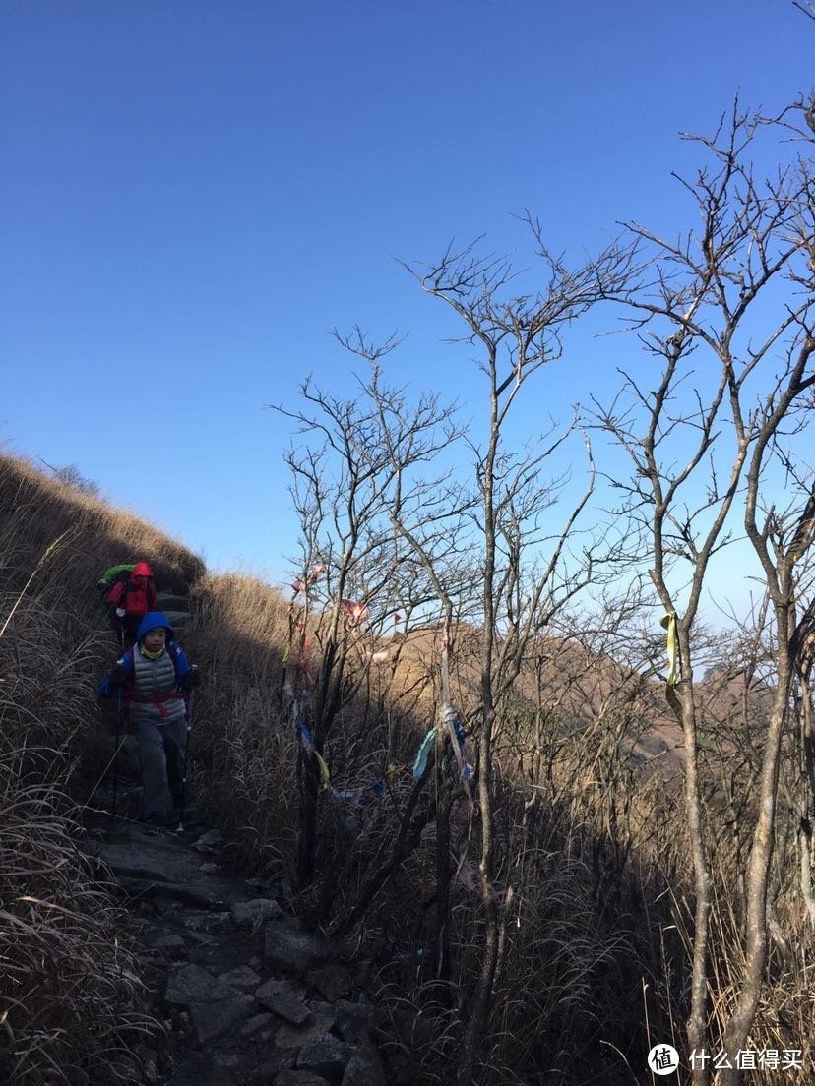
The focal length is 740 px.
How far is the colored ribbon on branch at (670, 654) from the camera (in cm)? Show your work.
Edge pixels: (668, 613), (671, 686)
Physical size ≈ 28.1 cm
Size in the image = √((671 - 668)² + (686 - 613)²) = 73 px
Depth = focal length × physical size / size in the image = 740 × 28.1 / 73 = 284.8 cm
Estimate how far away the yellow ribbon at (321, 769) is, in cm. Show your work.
Edge pixels: (316, 750), (326, 788)
Physical size ≈ 23.8 cm
Size in the image = √((326 - 316)² + (788 - 750)²) = 39 px
Depth = focal length × physical size / size in the image = 740 × 23.8 / 39 = 451.6 cm
